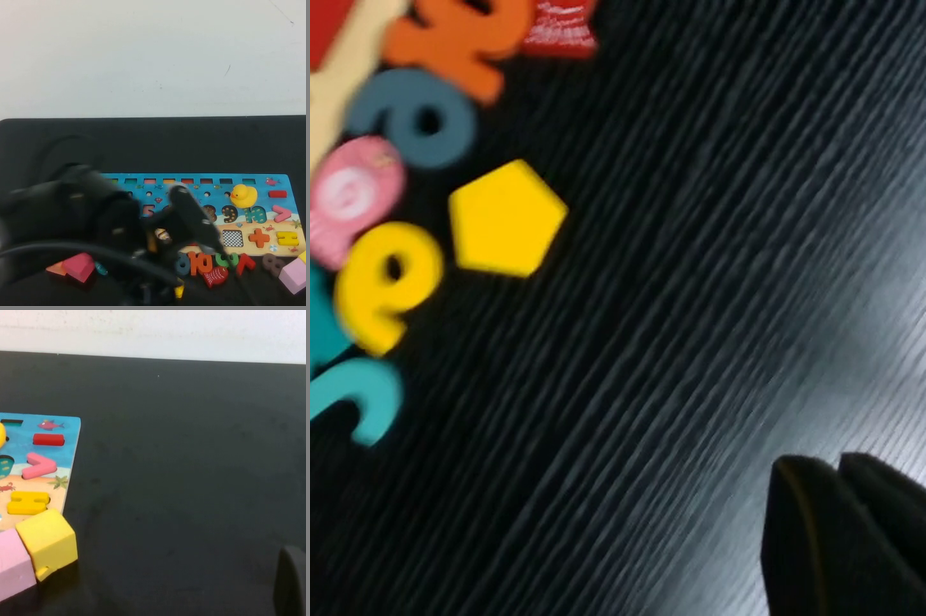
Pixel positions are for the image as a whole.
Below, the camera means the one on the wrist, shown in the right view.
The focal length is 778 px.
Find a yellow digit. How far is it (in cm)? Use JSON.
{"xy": [386, 284], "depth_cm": 25.0}
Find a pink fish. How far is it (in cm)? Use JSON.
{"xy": [344, 198], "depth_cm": 24.6}
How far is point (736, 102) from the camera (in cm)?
25.6
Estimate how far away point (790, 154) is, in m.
0.255
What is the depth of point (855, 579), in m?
0.081
